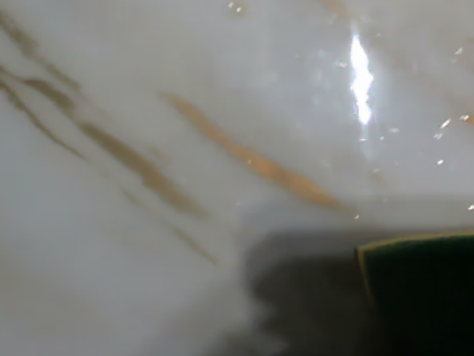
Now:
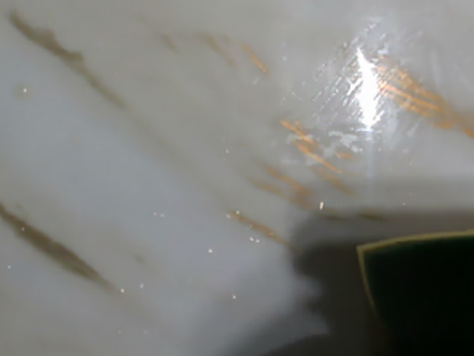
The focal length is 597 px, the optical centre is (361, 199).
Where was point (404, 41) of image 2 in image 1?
out of view
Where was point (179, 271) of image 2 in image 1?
[417, 188]
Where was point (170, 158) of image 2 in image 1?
[397, 67]
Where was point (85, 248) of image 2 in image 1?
[317, 173]
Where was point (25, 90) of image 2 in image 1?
[239, 10]
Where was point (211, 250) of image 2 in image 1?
[448, 162]
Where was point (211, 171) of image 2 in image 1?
[441, 76]
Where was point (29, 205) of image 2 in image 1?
[255, 134]
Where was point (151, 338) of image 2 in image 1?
hidden
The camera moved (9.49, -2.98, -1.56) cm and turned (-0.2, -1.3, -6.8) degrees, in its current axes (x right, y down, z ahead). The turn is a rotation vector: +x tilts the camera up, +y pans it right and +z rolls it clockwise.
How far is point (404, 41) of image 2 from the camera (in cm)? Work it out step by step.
In image 1: out of view, so can't triangulate
Depth by eye ≈ 22.6 cm
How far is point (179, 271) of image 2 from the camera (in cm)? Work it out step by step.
In image 1: (417, 188)
Lens distortion: small
With the camera's turn undone = (417, 188) rotated by (0.2, 1.3, 6.8) degrees = (432, 193)
Disparity in x = 432 - 179 = 253 px
Pixels from centre = 432 - 361 = 71 px
Depth = (focal length · move right - pixels from centre · move ahead) / disparity = (597 · 9.49 - 71 · (-1.56)) / 253 = (5665.53 - (-110.76)) / 253 = 5776.29 / 253 = 22.8 cm
